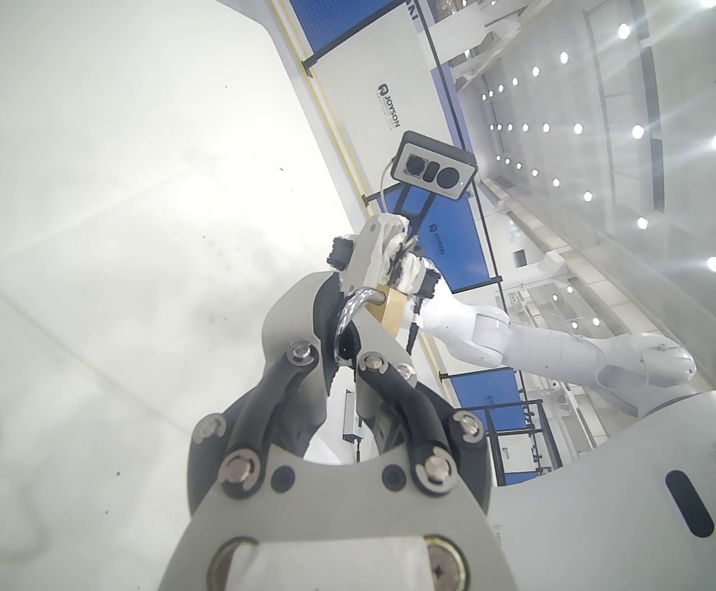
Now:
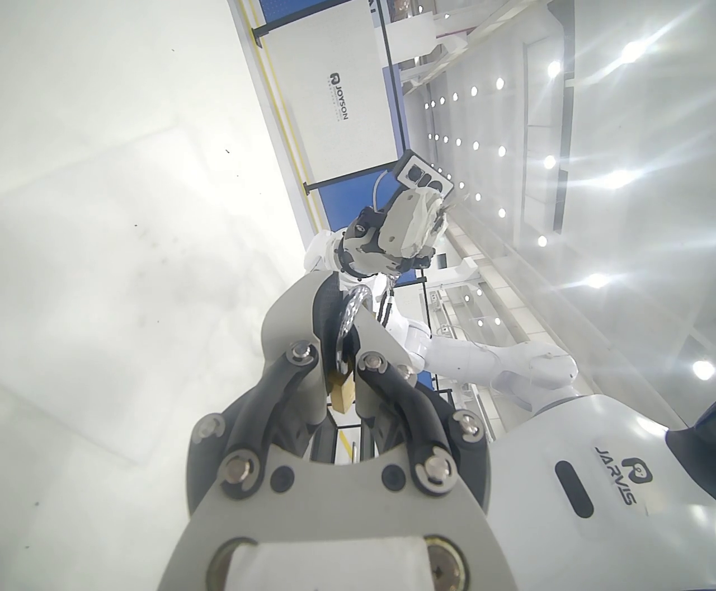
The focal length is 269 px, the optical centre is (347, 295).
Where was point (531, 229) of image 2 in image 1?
[627, 210]
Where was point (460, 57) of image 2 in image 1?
[514, 41]
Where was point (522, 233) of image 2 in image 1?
[616, 216]
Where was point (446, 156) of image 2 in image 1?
[513, 144]
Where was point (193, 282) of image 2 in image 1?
[253, 288]
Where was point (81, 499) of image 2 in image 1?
[154, 476]
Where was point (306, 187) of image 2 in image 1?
[365, 199]
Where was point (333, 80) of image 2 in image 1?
[382, 92]
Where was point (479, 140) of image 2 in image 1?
[549, 121]
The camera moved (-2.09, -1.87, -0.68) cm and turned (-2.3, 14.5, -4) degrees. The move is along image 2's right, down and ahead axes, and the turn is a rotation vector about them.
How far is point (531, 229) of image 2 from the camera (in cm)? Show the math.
In image 1: (627, 210)
Lens distortion: too large to triangulate
Depth by eye ≈ 498.6 cm
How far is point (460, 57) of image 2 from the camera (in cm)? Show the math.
In image 1: (514, 41)
Lens distortion: too large to triangulate
Depth by eye ≈ 564.9 cm
